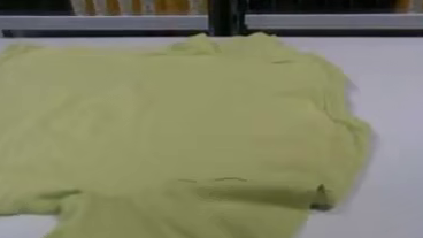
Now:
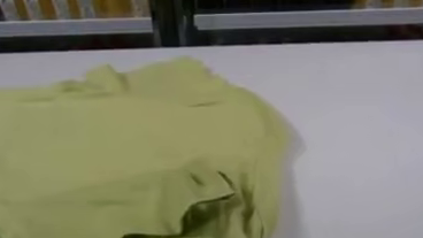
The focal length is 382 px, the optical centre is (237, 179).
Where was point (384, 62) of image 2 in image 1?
out of view
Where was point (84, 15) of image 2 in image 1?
[145, 12]
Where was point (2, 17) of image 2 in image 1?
[72, 12]
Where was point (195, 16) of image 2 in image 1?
[246, 16]
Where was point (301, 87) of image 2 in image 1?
[358, 70]
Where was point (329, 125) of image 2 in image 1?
[385, 98]
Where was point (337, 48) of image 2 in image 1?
[387, 42]
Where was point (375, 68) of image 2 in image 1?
[422, 58]
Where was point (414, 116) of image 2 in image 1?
out of view
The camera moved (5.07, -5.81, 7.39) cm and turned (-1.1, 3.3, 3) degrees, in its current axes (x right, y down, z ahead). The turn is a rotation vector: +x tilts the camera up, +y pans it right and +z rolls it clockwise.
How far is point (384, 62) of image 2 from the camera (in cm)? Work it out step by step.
Match in image 1: out of view, so can't triangulate
Depth ~ 50.7 cm
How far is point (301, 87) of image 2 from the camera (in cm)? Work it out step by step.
Match in image 1: (358, 70)
Lens distortion: small
Without the rotation = (358, 70) rotated by (1.1, -3.3, -3) degrees = (329, 58)
Parallax in y = 58 - 87 = -29 px
Pixels from centre = 58 - 179 = -121 px
Depth = (focal length * move down - pixels from centre * move ahead) / parallax = (382 * (-5.81) - (-121) * 7.39) / (-29) = (-2219.42 - (-894.19)) / (-29) = -1325.23 / (-29) = 45.7 cm
